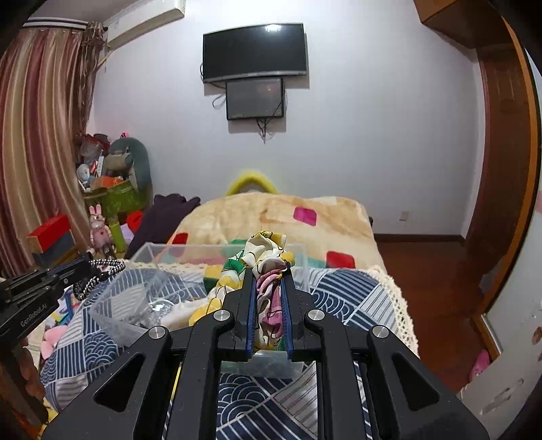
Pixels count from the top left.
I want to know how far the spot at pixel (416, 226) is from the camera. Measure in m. 1.51 m
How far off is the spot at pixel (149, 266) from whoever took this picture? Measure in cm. 30 cm
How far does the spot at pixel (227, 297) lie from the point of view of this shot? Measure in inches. 4 in
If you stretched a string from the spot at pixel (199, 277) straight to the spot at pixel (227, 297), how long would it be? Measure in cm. 26 cm
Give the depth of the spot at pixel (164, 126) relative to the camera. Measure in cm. 141 cm
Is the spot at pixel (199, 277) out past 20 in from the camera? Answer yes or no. no
